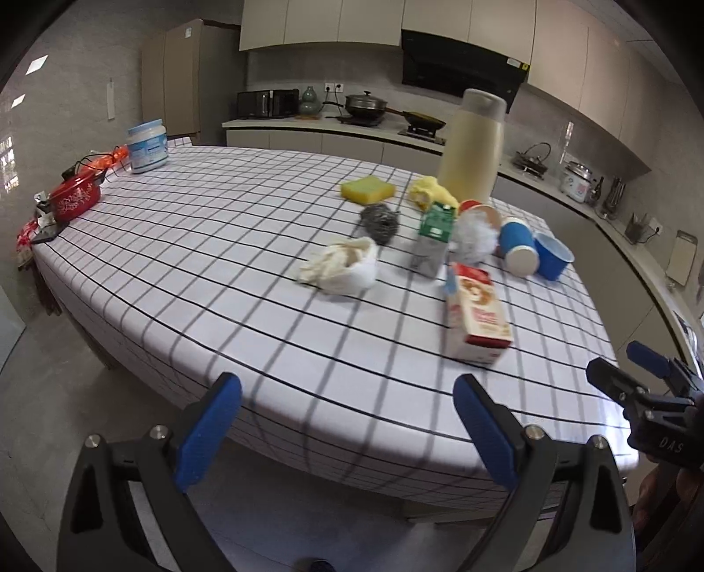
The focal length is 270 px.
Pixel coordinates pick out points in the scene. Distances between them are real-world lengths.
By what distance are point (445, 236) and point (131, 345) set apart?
0.354m

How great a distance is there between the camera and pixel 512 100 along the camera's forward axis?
1.226 m

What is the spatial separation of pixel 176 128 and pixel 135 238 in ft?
6.691

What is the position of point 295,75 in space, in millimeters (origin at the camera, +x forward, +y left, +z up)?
(1671, 408, 1913)

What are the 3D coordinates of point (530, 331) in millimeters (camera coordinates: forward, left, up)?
(253, -215, -36)

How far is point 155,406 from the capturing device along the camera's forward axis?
0.892 meters

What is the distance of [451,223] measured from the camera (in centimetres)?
30.2

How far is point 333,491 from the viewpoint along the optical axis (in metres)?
0.775

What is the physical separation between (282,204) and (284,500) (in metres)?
0.919

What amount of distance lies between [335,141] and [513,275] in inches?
63.29

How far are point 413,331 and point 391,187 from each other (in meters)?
0.321

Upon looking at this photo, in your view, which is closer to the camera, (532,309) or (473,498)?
(473,498)

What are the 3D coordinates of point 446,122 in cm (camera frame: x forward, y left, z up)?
(164.4, -79.5, 137.1)

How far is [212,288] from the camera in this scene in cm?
25.1

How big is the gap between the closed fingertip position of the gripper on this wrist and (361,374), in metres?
0.076

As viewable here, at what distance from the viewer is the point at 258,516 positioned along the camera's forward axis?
2.199 feet

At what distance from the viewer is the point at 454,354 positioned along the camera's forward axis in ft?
0.709

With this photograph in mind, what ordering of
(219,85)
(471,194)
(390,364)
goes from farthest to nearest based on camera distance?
(219,85), (471,194), (390,364)

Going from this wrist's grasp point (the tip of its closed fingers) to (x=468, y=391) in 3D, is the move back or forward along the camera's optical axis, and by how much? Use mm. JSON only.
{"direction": "back", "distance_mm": 38}

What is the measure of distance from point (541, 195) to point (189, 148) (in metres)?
1.912

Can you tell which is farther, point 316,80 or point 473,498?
point 316,80

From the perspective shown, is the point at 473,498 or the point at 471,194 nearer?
the point at 473,498

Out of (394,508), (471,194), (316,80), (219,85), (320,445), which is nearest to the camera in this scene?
(320,445)

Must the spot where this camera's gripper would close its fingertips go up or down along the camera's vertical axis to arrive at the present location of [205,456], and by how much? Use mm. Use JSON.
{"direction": "down", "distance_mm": 17}

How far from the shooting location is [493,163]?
0.424 m

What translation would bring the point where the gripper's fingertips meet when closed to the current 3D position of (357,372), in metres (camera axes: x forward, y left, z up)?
(0.072, -0.010, -0.022)

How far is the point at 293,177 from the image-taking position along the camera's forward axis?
1.652ft
